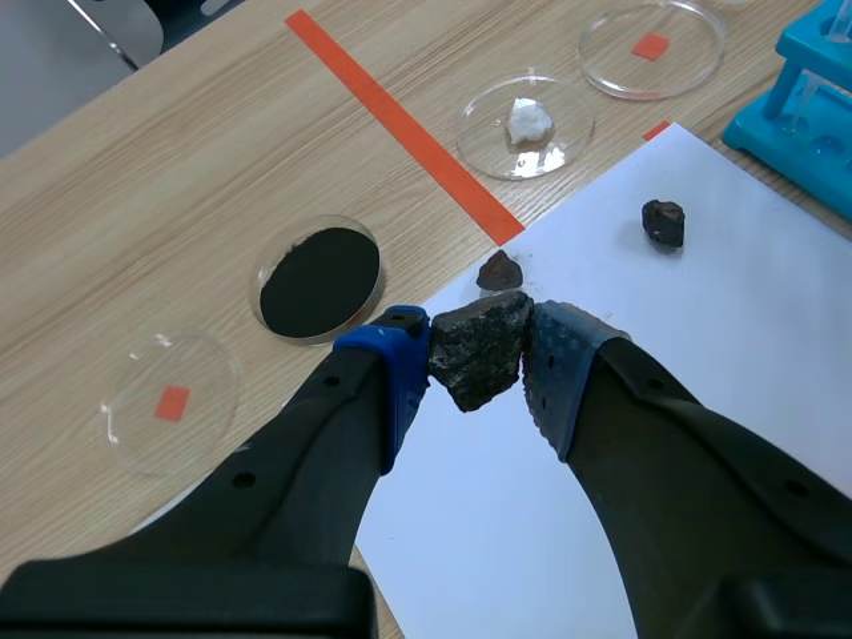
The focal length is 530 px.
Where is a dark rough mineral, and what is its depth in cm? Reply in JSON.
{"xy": [482, 349], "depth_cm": 13.5}
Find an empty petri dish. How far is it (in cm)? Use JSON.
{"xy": [171, 404], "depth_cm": 32.2}
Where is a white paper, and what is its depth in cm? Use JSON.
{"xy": [692, 346], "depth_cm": 26.5}
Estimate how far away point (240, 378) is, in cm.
31.8
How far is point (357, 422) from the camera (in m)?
0.10
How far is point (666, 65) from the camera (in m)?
0.35
